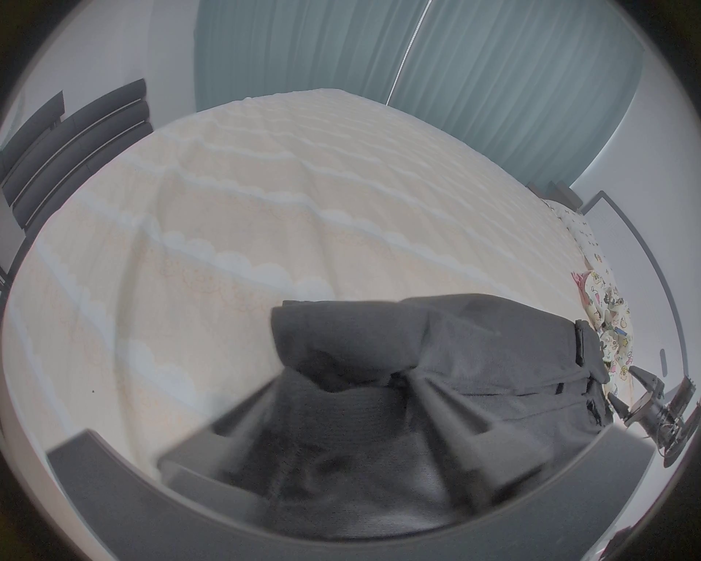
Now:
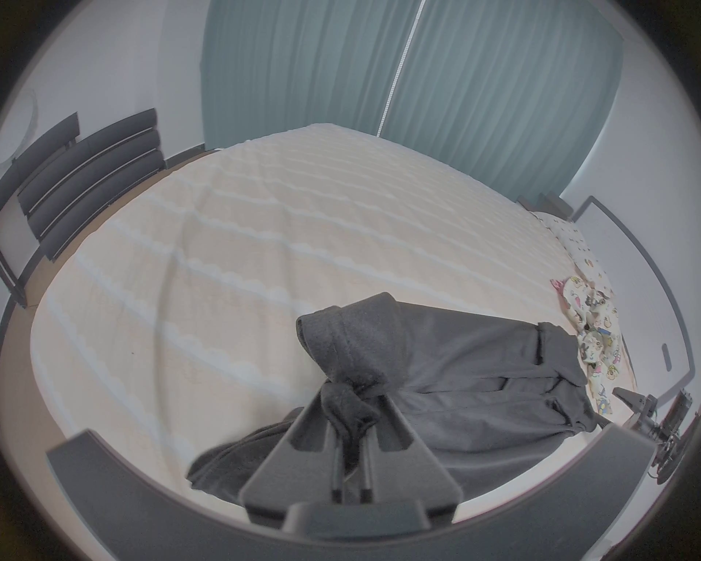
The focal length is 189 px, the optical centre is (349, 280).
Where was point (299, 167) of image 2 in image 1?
[313, 123]
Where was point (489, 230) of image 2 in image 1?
[517, 214]
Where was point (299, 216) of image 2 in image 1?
[326, 175]
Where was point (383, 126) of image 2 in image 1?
[393, 96]
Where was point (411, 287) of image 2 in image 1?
[474, 277]
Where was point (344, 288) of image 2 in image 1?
[405, 277]
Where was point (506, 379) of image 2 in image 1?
[559, 383]
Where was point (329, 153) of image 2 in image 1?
[345, 114]
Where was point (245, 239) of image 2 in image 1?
[252, 201]
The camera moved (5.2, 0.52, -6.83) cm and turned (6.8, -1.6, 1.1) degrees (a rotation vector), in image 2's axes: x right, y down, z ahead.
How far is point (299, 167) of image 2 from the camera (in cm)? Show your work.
Match in image 1: (313, 123)
Lens distortion: too large to triangulate
Depth by eye ≈ 39.4 cm
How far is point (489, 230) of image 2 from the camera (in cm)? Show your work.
Match in image 1: (517, 214)
Lens distortion: too large to triangulate
Depth by eye ≈ 44.7 cm
